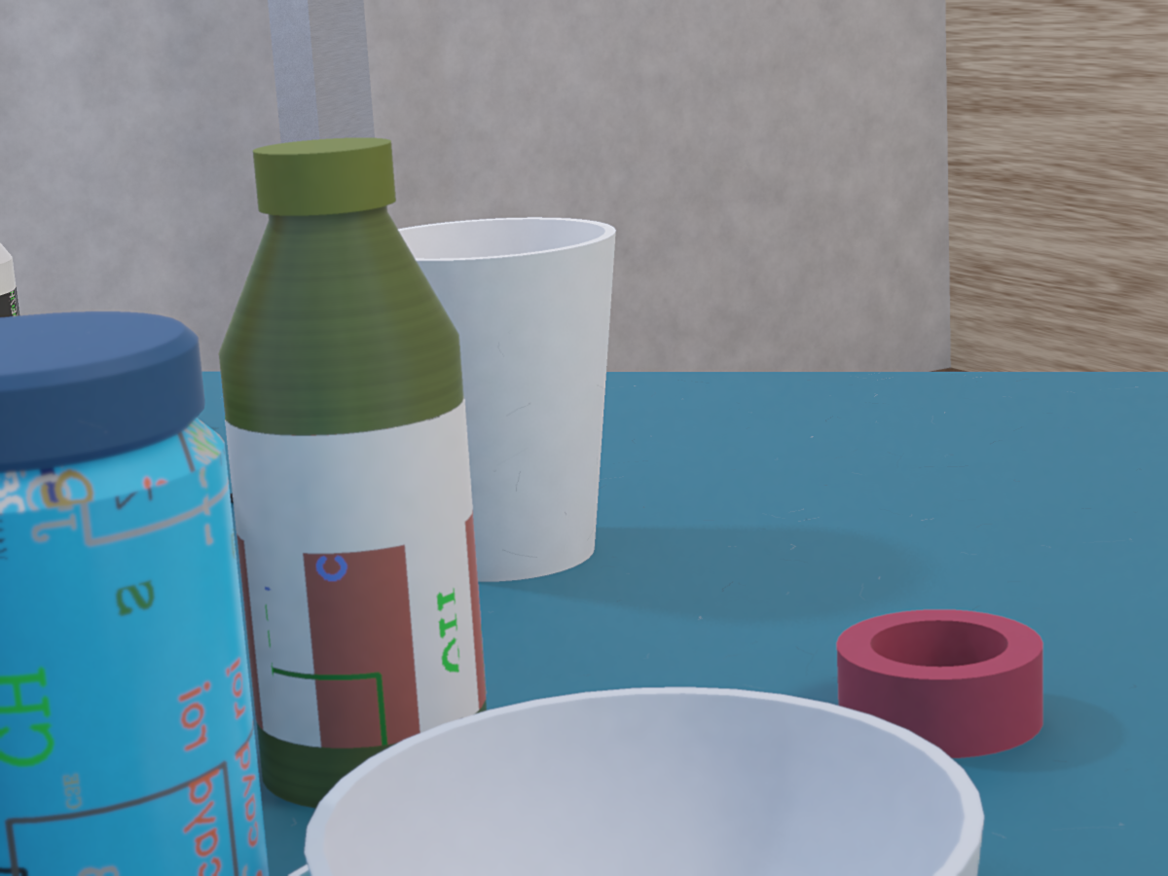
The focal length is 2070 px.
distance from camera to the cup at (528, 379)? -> 59.3 centimetres
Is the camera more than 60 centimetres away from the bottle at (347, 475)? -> No
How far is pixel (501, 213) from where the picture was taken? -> 331.0 centimetres
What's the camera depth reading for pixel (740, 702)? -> 39.3 centimetres
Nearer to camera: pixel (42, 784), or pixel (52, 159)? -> Pixel (42, 784)
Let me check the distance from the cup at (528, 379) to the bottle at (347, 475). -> 15.8 centimetres
